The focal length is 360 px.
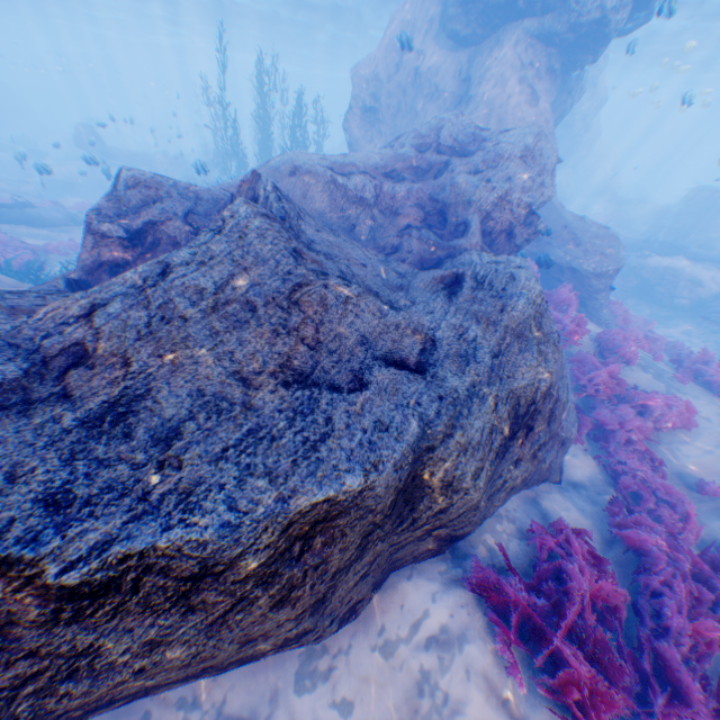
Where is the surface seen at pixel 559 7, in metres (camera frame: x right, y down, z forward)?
(6.92, -12.23, 12.48)

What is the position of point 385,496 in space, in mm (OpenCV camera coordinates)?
(198, 1072, 2822)

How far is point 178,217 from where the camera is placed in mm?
6512

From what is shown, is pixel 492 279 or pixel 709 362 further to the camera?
pixel 709 362

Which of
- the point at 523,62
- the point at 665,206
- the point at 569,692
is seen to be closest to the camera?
the point at 569,692

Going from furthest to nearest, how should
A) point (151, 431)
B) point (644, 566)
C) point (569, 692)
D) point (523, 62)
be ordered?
point (523, 62)
point (644, 566)
point (569, 692)
point (151, 431)

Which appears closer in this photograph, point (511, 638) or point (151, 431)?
point (151, 431)

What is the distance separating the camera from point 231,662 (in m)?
2.92

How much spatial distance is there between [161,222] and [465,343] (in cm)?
569

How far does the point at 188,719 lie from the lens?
3520mm

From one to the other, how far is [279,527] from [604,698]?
3.72 m

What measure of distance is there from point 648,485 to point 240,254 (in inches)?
316

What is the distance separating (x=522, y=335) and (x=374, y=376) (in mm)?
2138

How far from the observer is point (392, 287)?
5199mm

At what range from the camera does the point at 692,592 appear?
4801 mm

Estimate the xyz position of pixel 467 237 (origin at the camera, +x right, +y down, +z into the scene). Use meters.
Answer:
(2.33, -2.64, 7.79)

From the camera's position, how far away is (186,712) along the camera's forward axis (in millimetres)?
3551

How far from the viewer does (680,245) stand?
20.0m

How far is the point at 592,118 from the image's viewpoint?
27375 mm

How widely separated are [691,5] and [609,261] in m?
22.0

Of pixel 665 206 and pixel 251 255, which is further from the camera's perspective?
pixel 665 206

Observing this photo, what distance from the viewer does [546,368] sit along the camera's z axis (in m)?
4.44

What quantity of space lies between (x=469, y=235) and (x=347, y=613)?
23.5 feet
